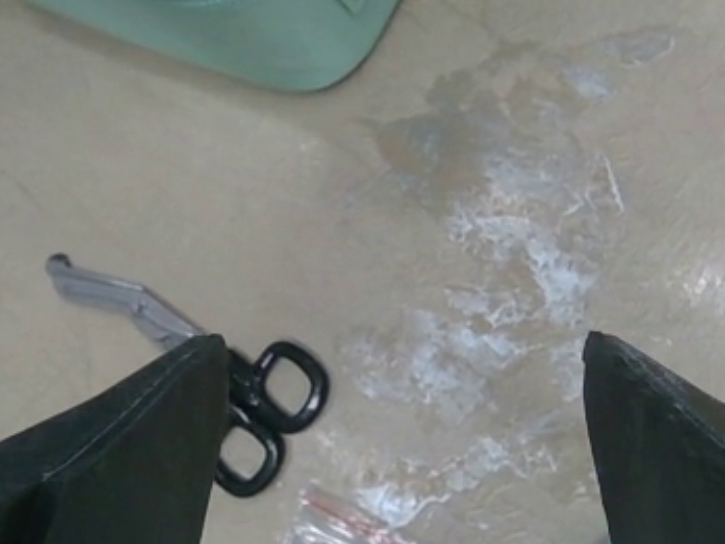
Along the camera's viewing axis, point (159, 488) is 11.3 centimetres out.
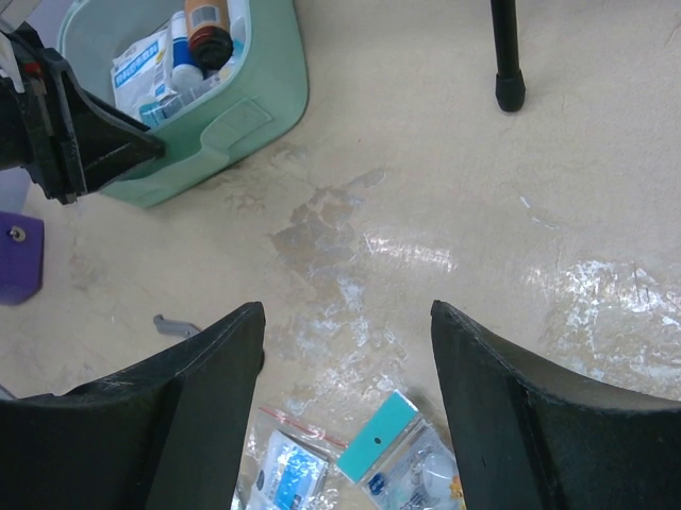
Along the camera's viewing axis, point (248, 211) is 38.6 centimetres out.
